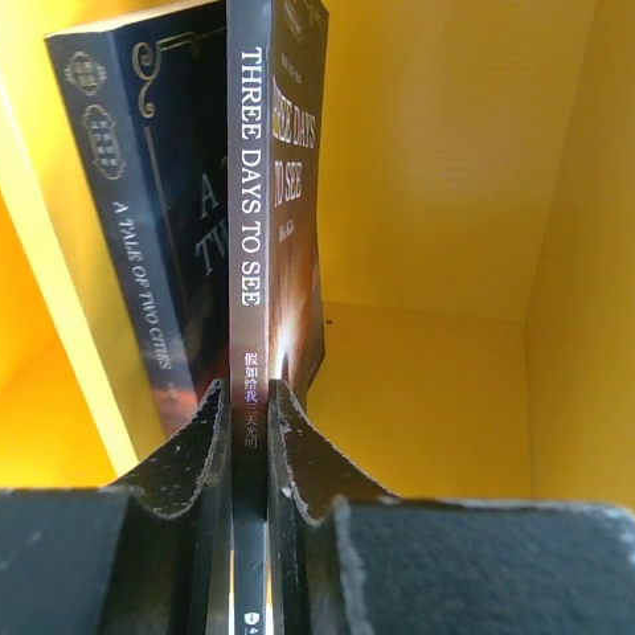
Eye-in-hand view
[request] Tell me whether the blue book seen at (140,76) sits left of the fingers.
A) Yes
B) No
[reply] A
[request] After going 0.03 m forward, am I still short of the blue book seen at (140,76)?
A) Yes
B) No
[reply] A
